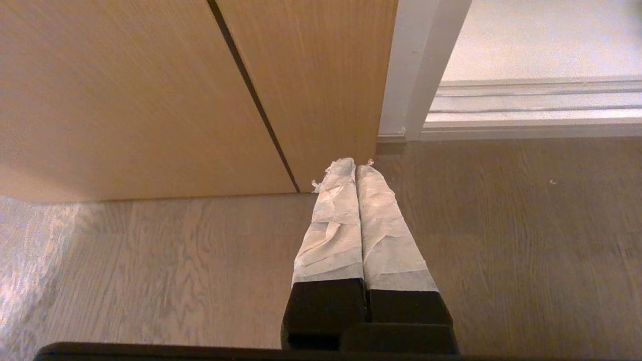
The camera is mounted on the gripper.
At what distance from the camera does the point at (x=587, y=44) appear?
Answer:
The point at (x=587, y=44) has a depth from the camera of 72.7 cm.
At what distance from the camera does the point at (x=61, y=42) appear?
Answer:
The point at (x=61, y=42) has a depth from the camera of 30.7 cm.
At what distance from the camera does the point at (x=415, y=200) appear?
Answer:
The point at (x=415, y=200) has a depth from the camera of 71.9 cm.
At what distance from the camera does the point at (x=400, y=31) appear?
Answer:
The point at (x=400, y=31) has a depth from the camera of 44.4 cm.
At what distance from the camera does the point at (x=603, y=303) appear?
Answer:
The point at (x=603, y=303) has a depth from the camera of 62.1 cm.
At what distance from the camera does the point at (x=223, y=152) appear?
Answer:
The point at (x=223, y=152) has a depth from the camera of 53.7 cm.
